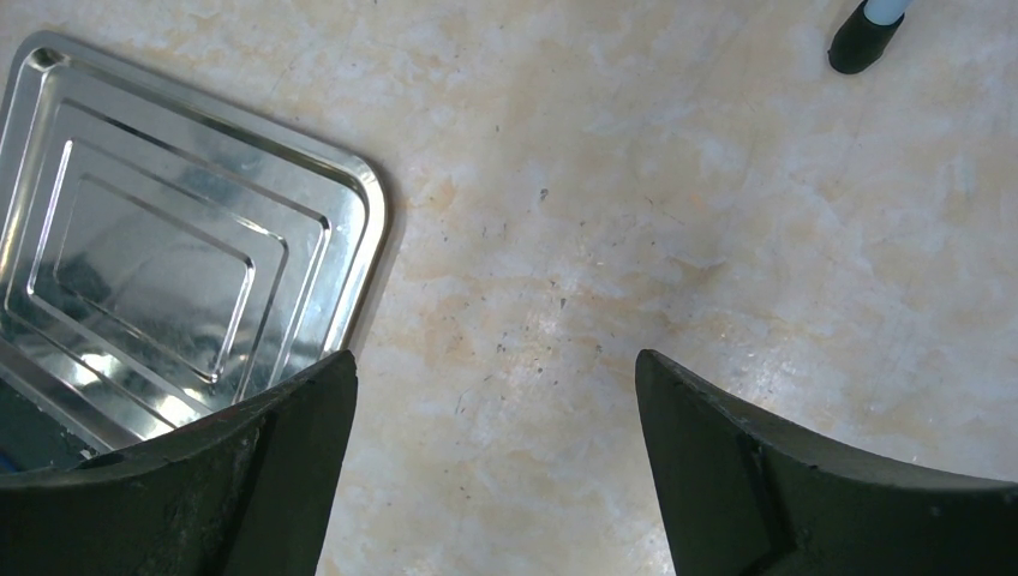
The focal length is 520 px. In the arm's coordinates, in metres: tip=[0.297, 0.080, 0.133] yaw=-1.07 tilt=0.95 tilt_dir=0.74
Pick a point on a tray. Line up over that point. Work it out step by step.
Tray: at (192, 239)
Going straight down, the gripper lands at: (573, 342)
Gap right in the picture ≈ -0.258 m
Gap up in the picture ≈ 0.062 m
Picture right, in the arm's axes = (cos(yaw), sin(yaw)) = (cos(-1.07), sin(-1.07)) = (0.480, -0.877)
Picture up, in the arm's axes = (-sin(yaw), cos(yaw)) = (0.877, 0.480)
Move = gap right · picture right + gap up · picture up = -0.258 · (0.480, -0.877) + 0.062 · (0.877, 0.480) = (-0.069, 0.256) m
Goal = tip + move = (0.297, 0.080) + (-0.069, 0.256) = (0.228, 0.336) m
Length of the move = √((-0.069)² + 0.256²) = 0.265 m
Lined up already (within 0.02 m)? 0.265 ≥ 0.02, so no
